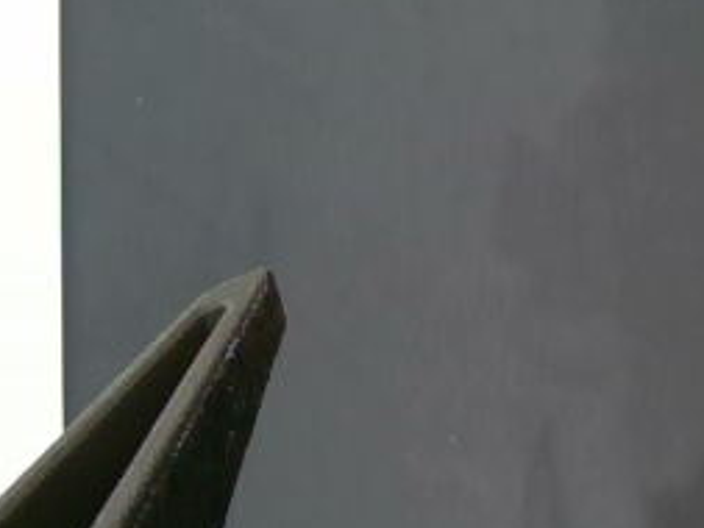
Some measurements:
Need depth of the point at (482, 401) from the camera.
I'd say 0.320 m.
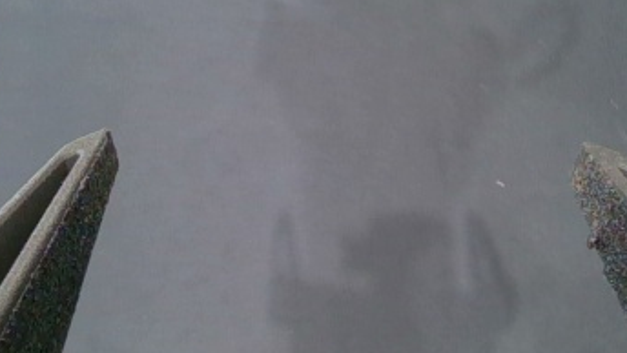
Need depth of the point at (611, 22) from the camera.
I'd say 0.321 m.
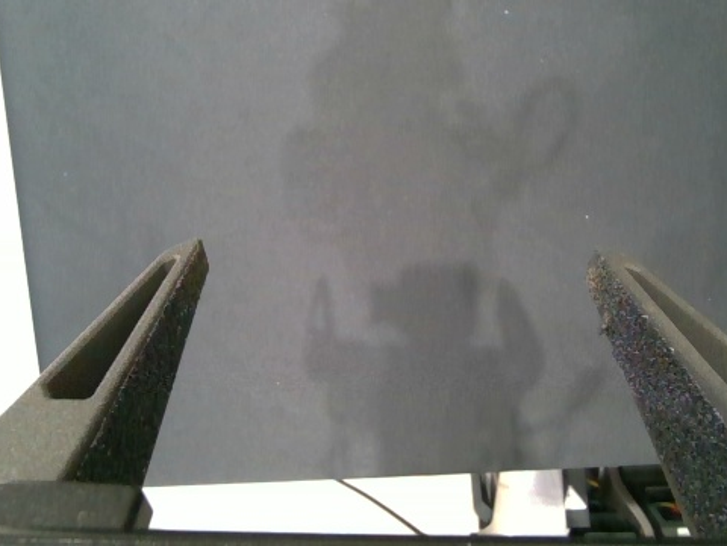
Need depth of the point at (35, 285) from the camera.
I'd say 0.312 m.
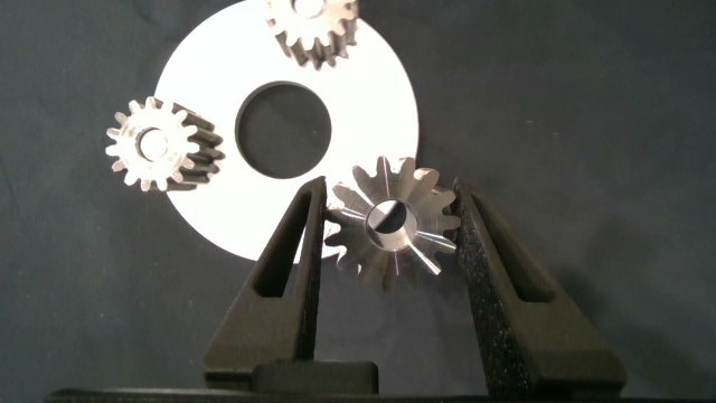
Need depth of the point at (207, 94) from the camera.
I'd say 0.187 m.
